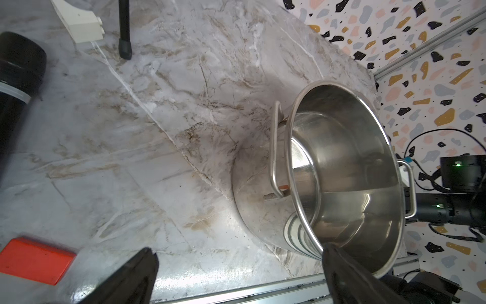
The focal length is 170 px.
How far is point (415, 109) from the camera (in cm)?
67.3
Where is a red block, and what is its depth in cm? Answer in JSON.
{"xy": [43, 263], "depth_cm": 18.9}
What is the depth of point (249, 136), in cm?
35.6
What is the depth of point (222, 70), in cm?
37.0
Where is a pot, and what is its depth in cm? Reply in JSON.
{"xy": [318, 190], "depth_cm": 41.2}
